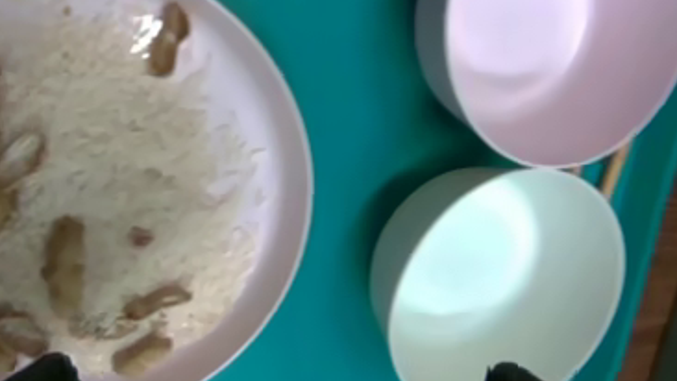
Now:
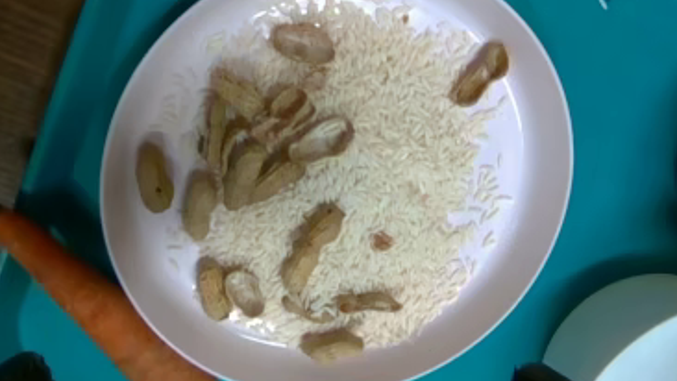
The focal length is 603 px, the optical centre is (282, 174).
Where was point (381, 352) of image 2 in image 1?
[197, 343]
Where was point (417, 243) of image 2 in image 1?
[182, 226]
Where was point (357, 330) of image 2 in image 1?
[165, 331]
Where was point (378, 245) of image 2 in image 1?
[139, 242]
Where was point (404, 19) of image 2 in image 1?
[66, 11]
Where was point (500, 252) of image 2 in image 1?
[275, 206]
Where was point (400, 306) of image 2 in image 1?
[192, 293]
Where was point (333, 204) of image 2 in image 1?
[67, 219]
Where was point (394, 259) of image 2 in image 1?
[166, 250]
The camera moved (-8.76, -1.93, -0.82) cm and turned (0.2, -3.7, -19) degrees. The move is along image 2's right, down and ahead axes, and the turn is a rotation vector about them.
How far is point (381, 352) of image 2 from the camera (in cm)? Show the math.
In image 1: (197, 343)
Lens distortion: small
With the camera's turn undone = (197, 343) rotated by (-0.2, 3.7, 19) degrees = (186, 313)
Shift in x = 186 − 381 = -195 px
Pixels from centre = 186 − 282 = -96 px
Depth = (focal length × move right − pixels from centre × move ahead) ÷ shift = (603 × (-8.76) − (-96) × (-0.82)) ÷ (-195) = (-5282.28 − 78.72) ÷ (-195) = -5361 ÷ (-195) = 27.5 cm
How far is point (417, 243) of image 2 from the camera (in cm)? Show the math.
In image 1: (182, 226)
Lens distortion: small
With the camera's turn undone = (182, 226) rotated by (-0.2, 3.7, 19) degrees = (209, 199)
Shift in x = 209 − 417 = -208 px
Pixels from centre = 209 − 282 = -73 px
Depth = (focal length × move right − pixels from centre × move ahead) ÷ shift = (603 × (-8.76) − (-73) × (-0.82)) ÷ (-208) = (-5282.28 − 59.86) ÷ (-208) = -5342.14 ÷ (-208) = 25.7 cm
